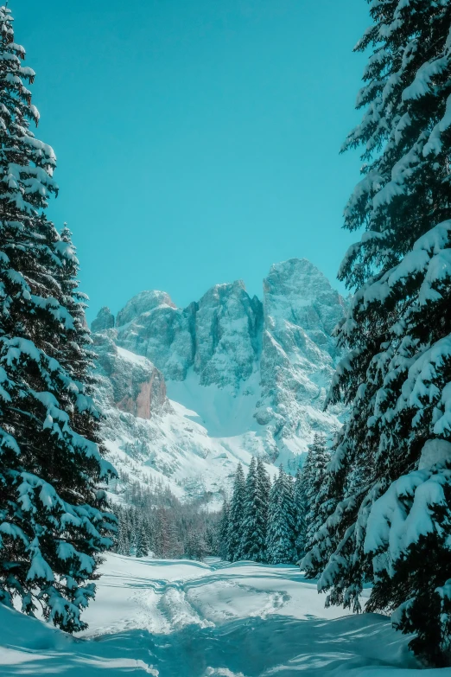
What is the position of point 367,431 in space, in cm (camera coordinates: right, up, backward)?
(220, -143, -657)

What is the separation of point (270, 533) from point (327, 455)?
17579 millimetres

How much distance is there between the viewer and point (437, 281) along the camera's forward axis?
16.3 ft

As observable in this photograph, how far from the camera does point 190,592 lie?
69.5 ft

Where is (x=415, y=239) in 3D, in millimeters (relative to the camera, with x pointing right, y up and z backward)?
(3270, 1698, -7316)

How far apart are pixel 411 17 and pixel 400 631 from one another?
34.2 feet

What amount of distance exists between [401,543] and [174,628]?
1032 cm

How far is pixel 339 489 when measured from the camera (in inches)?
303

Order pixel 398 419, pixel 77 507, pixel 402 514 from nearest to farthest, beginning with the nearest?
pixel 402 514, pixel 398 419, pixel 77 507

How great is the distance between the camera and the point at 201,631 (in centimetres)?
1126

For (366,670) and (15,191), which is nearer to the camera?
(366,670)

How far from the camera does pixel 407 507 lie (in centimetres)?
484

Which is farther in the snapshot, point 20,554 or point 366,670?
point 20,554

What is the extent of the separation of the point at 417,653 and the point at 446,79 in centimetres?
832

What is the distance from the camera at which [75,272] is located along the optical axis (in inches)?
679

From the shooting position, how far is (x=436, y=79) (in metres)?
6.71

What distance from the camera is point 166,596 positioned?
20.7 metres

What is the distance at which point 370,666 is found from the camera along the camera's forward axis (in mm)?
5578

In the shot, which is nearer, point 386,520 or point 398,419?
point 386,520

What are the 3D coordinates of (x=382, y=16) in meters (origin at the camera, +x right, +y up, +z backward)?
(3.22, 6.60, -8.71)

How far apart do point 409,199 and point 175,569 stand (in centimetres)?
4589

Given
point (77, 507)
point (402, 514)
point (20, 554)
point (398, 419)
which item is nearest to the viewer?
point (402, 514)

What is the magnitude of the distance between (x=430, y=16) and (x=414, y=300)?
15.7 ft
